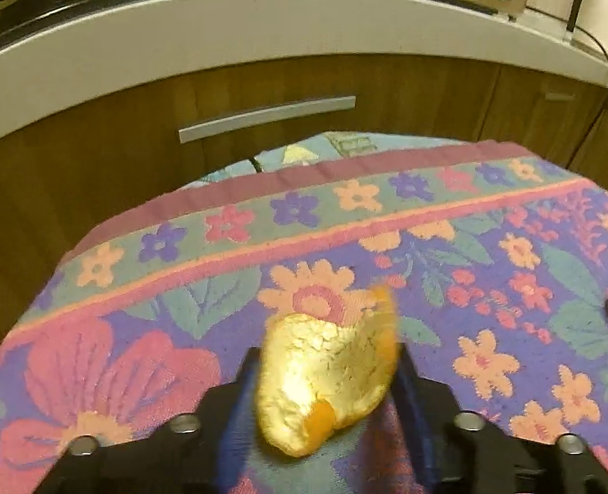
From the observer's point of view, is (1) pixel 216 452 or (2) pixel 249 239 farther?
(2) pixel 249 239

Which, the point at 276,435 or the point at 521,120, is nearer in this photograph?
the point at 276,435

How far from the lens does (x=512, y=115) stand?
0.41m

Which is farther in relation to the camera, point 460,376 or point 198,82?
point 198,82

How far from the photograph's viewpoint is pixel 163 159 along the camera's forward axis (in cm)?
23.1

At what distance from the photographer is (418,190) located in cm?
21.2

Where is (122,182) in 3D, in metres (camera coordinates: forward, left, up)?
(0.224, 0.129, 0.047)

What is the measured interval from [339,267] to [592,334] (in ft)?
0.47

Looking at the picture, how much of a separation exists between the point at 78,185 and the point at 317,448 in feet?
0.72

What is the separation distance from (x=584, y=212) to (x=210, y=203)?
0.27 m

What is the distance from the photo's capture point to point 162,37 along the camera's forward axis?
0.17 metres

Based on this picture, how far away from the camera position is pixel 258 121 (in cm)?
24.4

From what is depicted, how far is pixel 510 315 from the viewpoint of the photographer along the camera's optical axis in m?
0.15

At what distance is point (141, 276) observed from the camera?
0.532ft

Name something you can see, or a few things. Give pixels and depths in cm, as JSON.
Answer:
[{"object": "orange peel", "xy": [324, 383], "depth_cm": 10.9}, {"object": "flowered tablecloth", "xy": [501, 292], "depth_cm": 15.7}]

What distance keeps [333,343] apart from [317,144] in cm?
16.8

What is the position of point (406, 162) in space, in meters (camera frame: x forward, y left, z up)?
(0.235, -0.071, 0.060)

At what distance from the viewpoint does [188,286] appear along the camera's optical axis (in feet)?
0.52
